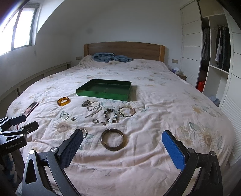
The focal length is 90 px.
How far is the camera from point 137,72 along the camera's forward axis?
1.06m

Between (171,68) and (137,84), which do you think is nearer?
(137,84)

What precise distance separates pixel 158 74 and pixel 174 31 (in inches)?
63.25

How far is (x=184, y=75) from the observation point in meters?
1.73

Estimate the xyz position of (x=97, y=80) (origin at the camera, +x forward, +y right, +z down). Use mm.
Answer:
(666, -191, -165)

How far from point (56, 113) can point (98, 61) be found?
150.5 cm

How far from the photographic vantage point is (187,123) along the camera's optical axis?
309mm

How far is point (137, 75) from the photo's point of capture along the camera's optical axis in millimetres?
920

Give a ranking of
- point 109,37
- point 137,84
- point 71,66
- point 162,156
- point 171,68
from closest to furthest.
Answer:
1. point 162,156
2. point 137,84
3. point 109,37
4. point 171,68
5. point 71,66

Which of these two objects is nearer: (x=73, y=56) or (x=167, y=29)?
(x=167, y=29)

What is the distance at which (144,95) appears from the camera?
507 millimetres

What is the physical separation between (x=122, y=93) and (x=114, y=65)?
1194 millimetres

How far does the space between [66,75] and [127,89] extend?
2.841 ft

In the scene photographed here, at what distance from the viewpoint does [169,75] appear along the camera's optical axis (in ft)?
3.41

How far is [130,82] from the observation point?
0.63 m

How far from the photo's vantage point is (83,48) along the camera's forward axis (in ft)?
6.05

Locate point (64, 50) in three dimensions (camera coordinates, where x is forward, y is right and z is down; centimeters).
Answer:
(164.0, -139.0, -126.2)
